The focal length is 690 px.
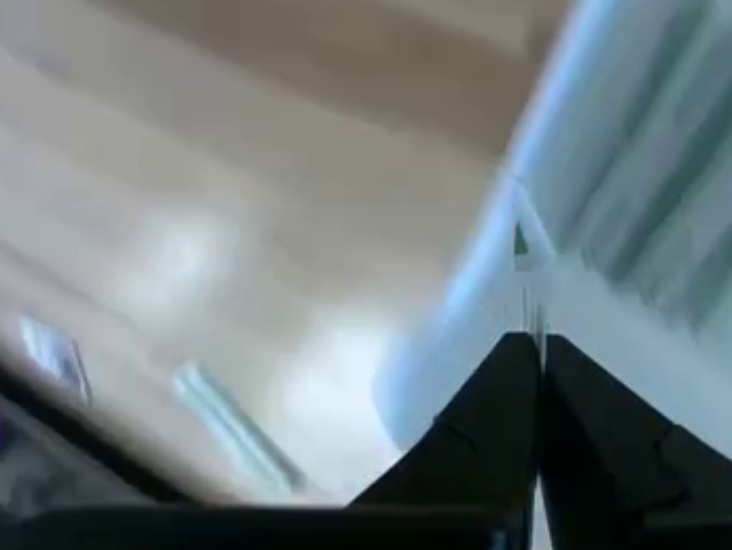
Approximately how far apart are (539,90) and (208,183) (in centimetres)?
17.0

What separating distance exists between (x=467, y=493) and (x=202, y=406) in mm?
378

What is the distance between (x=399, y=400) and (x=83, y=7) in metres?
0.213

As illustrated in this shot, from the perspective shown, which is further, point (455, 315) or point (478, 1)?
point (455, 315)

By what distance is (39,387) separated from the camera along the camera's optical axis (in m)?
0.572

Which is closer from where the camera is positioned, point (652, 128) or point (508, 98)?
point (652, 128)

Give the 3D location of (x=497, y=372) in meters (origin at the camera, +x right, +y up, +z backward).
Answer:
(0.017, -0.013, -0.088)

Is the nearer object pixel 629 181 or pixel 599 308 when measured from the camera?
pixel 629 181

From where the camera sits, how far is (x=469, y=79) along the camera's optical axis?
20.3cm

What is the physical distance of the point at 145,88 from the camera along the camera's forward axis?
0.308 m

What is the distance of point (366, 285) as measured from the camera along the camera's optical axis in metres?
0.278

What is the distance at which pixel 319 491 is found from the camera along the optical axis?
38.4cm

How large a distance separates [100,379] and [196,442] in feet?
0.289

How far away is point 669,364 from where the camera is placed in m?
0.202

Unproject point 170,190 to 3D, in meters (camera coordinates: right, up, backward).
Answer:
(-0.087, 0.039, -0.332)

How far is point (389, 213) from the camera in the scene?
0.824 feet

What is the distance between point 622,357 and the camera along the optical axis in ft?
0.695

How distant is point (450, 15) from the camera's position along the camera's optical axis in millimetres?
197

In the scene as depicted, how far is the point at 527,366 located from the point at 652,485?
3.2 cm

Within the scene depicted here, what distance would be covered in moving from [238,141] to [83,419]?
0.342 metres

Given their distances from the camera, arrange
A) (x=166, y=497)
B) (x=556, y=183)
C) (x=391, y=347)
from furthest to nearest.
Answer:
1. (x=166, y=497)
2. (x=391, y=347)
3. (x=556, y=183)

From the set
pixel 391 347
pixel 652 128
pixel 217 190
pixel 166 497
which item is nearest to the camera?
pixel 652 128

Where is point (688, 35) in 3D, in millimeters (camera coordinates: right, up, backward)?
(77, 58, -153)
